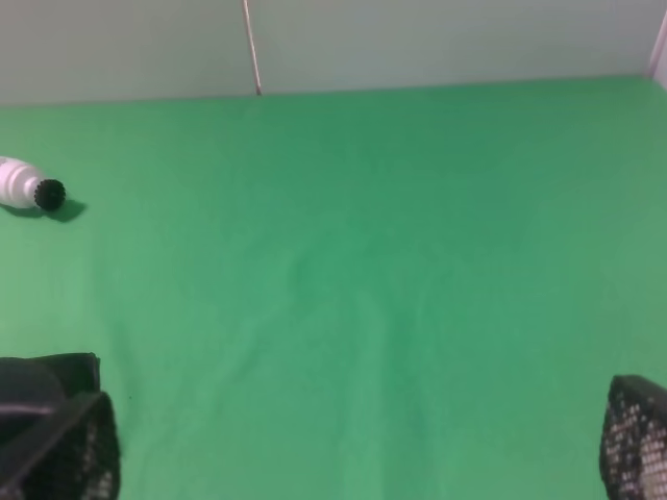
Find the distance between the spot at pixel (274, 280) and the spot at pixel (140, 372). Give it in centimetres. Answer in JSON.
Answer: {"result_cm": 11.8}
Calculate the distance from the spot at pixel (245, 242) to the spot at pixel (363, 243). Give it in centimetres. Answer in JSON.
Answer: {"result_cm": 9.7}
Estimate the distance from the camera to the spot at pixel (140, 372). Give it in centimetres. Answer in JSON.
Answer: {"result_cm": 43.2}
